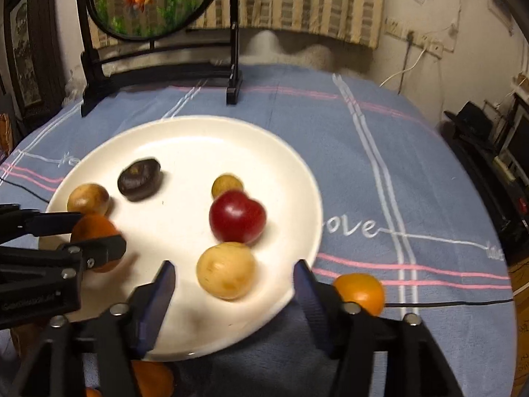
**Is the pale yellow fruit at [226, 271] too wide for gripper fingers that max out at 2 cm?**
yes

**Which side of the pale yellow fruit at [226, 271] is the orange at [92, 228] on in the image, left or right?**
left

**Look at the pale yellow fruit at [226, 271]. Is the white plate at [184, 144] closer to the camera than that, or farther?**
farther

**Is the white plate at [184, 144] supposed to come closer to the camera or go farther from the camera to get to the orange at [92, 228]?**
closer

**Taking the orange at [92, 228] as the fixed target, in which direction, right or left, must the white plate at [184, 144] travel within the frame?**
left

